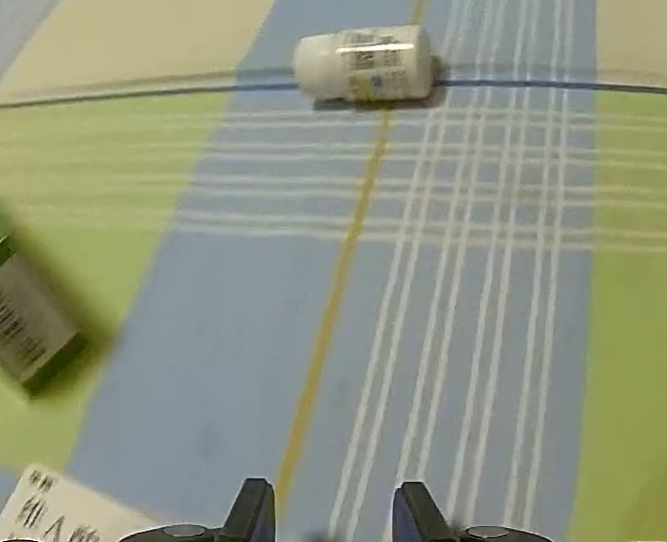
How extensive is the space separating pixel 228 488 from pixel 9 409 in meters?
0.087

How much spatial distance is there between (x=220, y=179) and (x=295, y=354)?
0.280 ft

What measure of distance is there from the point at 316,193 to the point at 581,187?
0.089 m

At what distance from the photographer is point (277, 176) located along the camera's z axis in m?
0.268

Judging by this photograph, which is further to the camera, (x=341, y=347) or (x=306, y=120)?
(x=306, y=120)

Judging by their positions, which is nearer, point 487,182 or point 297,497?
point 297,497

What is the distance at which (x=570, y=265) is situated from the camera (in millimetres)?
217

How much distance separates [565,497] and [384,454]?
0.049 meters

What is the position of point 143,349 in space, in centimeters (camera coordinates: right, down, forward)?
(-6.0, 2.5, 23.4)

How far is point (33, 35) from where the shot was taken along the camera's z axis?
38.2cm

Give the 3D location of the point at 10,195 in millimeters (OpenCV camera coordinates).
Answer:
(-138, -34, 302)

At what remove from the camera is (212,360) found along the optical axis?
0.739 feet

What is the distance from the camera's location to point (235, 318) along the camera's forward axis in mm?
234

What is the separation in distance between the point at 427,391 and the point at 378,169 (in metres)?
0.088

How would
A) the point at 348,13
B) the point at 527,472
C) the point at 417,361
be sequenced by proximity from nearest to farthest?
the point at 527,472
the point at 417,361
the point at 348,13

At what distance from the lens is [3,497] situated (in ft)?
0.695

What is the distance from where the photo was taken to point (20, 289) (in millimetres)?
212

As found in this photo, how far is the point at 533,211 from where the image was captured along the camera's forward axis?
0.232m

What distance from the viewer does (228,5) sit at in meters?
0.345

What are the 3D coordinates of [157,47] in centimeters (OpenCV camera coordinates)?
(-8.2, -10.6, 33.9)

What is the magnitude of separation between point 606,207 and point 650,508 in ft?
0.321

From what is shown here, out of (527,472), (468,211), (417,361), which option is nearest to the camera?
(527,472)

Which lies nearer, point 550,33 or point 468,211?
point 468,211
